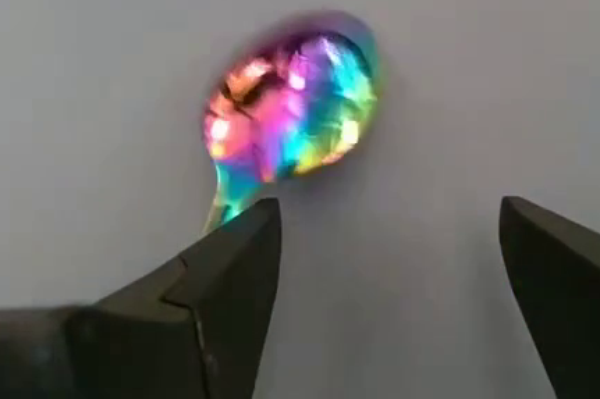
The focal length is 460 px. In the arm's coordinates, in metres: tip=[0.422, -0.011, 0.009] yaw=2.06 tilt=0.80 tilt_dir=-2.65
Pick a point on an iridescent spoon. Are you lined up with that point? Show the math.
Iridescent spoon: pixel (290, 111)
Where the gripper would land if lowered straight down: (383, 237)
Error right in the image ≈ -0.024 m
Error up in the image ≈ 0.027 m
Image right, in the arm's axes = (cos(yaw), sin(yaw)) = (cos(2.06), sin(2.06)) = (-0.470, 0.883)
Image up, in the arm's axes = (-sin(yaw), cos(yaw)) = (-0.883, -0.470)
Move = error right × image right + error up × image up = -0.024 × (-0.470, 0.883) + 0.027 × (-0.883, -0.470) = (-0.013, -0.034) m
Goal = tip + move = (0.422, -0.011) + (-0.013, -0.034) = (0.409, -0.045) m
Length of the move = √((-0.013)² + (-0.034)²) = 0.036 m
Lined up (within 0.02 m)? 0.036 ≥ 0.02, so no
